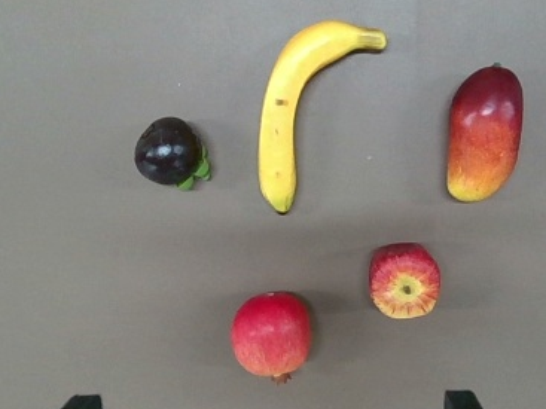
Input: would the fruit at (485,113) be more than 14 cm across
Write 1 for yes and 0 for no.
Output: 0
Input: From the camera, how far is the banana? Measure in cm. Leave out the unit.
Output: 50.5
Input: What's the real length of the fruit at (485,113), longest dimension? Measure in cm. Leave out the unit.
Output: 11.4
